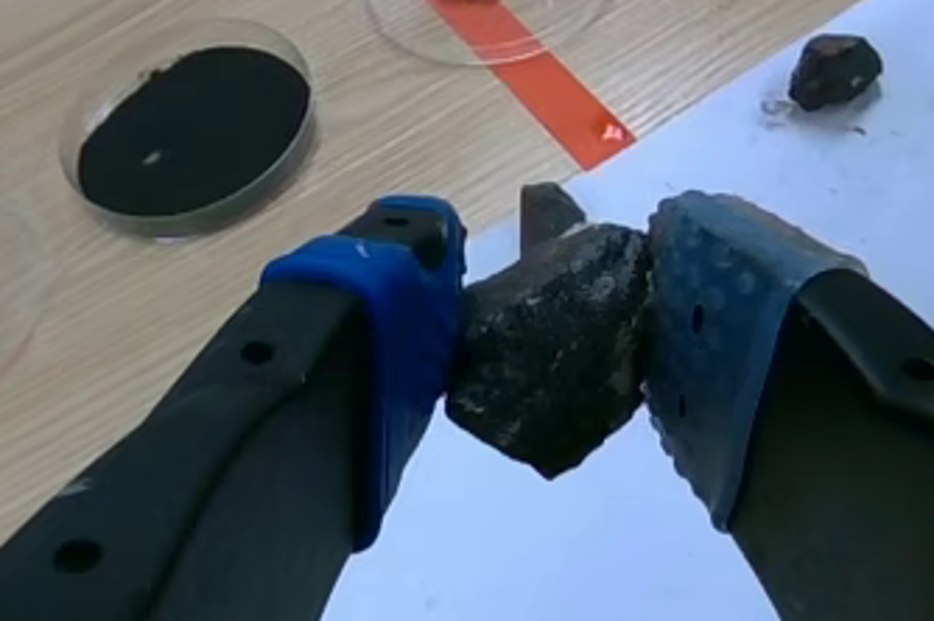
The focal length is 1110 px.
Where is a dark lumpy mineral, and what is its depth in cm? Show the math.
Position in the image: (552, 356)
Opposite edges: (495, 449), (621, 228)
Size in pixels = √((621 - 495)² + (449 - 228)²) = 254 px
Actual size ≈ 3.3 cm
Distance from the camera = focal length · actual size / size in pixels = 1110 · 3.3 / 254 = 14.4 cm
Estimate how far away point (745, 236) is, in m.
0.12
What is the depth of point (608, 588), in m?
0.27
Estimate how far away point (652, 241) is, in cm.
14.1
